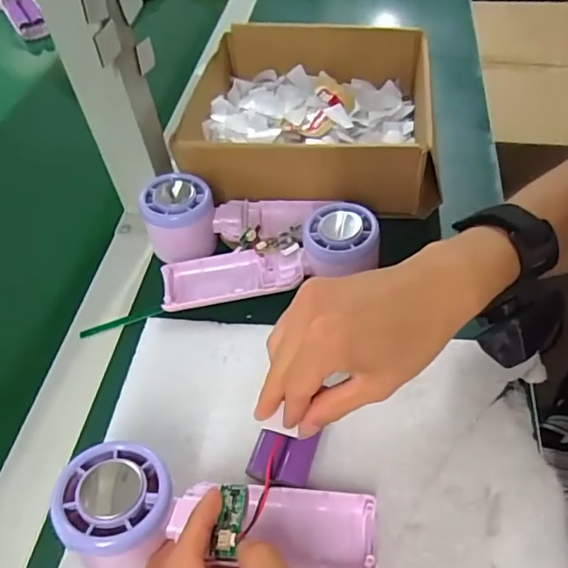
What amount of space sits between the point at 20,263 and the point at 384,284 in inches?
15.79

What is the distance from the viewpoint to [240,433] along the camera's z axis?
1.117 ft

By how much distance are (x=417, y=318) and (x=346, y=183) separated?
197 millimetres

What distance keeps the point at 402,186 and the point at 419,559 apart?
0.919ft

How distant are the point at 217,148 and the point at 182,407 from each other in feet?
0.669

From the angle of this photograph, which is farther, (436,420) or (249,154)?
(249,154)

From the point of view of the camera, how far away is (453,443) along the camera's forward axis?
1.057ft

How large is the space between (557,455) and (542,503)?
77 millimetres

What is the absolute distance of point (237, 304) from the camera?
1.332 feet

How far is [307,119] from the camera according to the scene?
1.682 feet

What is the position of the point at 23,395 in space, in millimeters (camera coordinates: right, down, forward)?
(-237, 104, 501)

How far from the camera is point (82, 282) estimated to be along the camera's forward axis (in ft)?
1.844

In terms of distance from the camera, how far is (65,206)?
1.839ft

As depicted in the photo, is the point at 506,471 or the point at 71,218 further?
the point at 71,218

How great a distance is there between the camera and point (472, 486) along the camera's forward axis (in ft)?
0.996

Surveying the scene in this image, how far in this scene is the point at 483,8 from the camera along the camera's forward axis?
852mm

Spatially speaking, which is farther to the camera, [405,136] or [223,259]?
[405,136]

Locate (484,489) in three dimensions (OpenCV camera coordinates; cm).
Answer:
(11.9, 12.2, 30.1)

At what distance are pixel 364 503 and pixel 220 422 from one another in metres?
0.108

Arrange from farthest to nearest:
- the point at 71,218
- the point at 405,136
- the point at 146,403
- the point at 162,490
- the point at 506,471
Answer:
the point at 71,218 > the point at 405,136 > the point at 146,403 > the point at 506,471 > the point at 162,490

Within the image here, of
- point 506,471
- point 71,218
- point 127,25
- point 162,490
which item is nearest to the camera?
point 162,490

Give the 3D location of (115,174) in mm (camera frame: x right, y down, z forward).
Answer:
(-140, -91, 466)

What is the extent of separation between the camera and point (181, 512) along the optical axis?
0.928ft
